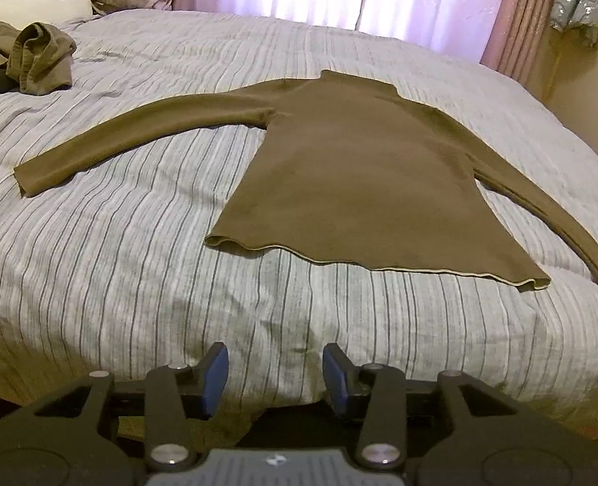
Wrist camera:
Operator: Find the depth of the point at <435, 215>. No need to be exact.
Robot: Estimated at 418 millimeters.
Operator: Find the depth of the crumpled olive garment at <36, 56>. No need to be exact.
Robot: Estimated at 455 millimeters.
Operator: Find the depth of the striped bedspread at <89, 254>. No need to be exact.
Robot: Estimated at 288 millimeters.
Operator: Find the depth of the point at <39, 143>. No need to be exact.
Robot: Estimated at 398 millimeters.
Operator: Find the depth of the point at <521, 340>. No need to be exact.
Robot: Estimated at 302 millimeters.
Operator: Find the depth of the point at <490, 171>. No need to be exact.
Robot: Estimated at 561 millimeters.
Operator: How far does the point at <165, 248> lie from the point of view of this shot? No need to be exact.
Robot: About 306 millimeters.
